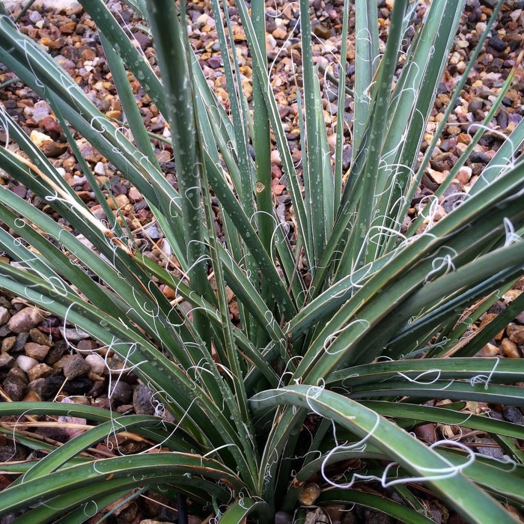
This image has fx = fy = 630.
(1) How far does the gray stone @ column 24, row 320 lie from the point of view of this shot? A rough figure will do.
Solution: ~66 centimetres
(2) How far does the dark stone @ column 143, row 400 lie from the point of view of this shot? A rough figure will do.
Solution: ~62 centimetres
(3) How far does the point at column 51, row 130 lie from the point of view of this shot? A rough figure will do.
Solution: ~83 centimetres
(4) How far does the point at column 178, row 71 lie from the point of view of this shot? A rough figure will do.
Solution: ~35 centimetres
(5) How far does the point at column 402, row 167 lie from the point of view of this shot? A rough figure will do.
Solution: ~54 centimetres
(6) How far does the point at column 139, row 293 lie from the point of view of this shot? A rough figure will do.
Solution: ~47 centimetres
